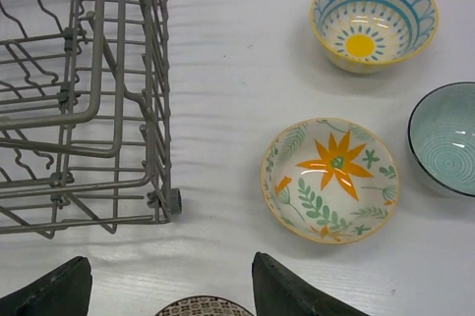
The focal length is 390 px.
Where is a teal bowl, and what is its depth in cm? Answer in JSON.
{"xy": [452, 126], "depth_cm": 36.9}
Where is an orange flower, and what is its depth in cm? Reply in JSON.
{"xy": [336, 157], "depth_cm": 38.4}
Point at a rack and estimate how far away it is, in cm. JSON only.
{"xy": [20, 88], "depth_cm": 43.3}
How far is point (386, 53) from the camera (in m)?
0.42
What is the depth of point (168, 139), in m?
0.42
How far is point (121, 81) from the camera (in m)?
0.22
